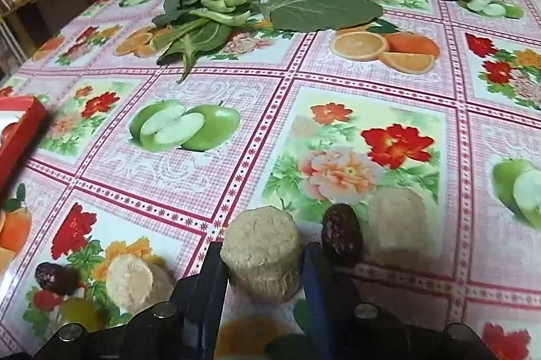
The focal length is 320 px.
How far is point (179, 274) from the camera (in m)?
0.14
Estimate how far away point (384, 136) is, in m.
0.17
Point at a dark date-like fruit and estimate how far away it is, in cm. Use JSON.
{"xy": [341, 238], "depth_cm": 12.3}
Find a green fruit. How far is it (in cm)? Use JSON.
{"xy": [222, 121], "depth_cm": 19.9}
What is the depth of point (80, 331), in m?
0.06
